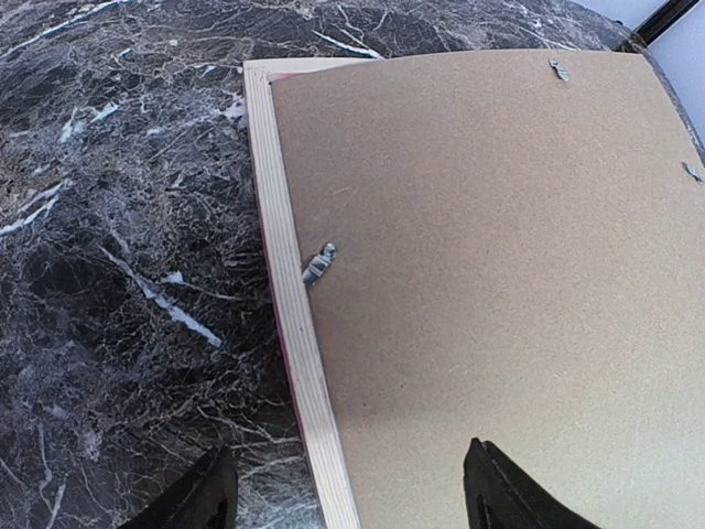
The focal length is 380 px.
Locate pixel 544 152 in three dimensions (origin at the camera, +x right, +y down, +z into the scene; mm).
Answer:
(123, -69, 201)

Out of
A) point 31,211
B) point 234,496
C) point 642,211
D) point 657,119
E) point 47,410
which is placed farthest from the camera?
point 657,119

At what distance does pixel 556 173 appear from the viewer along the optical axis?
0.650 feet

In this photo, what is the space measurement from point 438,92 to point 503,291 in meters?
0.121

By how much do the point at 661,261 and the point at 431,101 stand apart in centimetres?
18.7

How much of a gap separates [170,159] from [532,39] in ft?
1.234

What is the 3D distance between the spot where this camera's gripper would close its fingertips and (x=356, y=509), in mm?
82

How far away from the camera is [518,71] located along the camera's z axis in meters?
0.218

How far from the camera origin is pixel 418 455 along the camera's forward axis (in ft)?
0.507

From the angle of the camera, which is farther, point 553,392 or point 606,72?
point 606,72

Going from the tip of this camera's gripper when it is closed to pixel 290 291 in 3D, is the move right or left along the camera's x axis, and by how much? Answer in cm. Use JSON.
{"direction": "left", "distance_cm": 2.8}

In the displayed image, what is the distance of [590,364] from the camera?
17.2cm

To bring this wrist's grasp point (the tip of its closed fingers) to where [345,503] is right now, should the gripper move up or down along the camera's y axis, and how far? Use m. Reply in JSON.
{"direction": "down", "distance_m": 0.055}

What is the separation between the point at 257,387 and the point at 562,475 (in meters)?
0.172

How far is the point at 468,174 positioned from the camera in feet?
0.628

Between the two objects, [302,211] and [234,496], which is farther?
[302,211]

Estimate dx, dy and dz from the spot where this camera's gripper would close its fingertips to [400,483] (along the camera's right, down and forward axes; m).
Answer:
(0.024, 0.044, 0.058)

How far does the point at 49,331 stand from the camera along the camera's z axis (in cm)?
15.7

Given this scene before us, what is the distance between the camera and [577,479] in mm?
160

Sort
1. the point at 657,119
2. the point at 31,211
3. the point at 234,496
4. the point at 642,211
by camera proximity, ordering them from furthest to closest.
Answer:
1. the point at 657,119
2. the point at 642,211
3. the point at 31,211
4. the point at 234,496

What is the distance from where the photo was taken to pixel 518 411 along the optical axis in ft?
0.531

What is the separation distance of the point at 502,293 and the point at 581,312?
0.052 metres

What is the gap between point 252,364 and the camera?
18.0cm

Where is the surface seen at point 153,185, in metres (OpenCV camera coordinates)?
(-0.106, -0.045, 0.191)

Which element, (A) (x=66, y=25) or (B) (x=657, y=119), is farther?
(B) (x=657, y=119)

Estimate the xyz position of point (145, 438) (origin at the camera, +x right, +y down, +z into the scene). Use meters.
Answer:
(-0.098, 0.085, 0.157)

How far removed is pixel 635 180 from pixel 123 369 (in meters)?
0.336
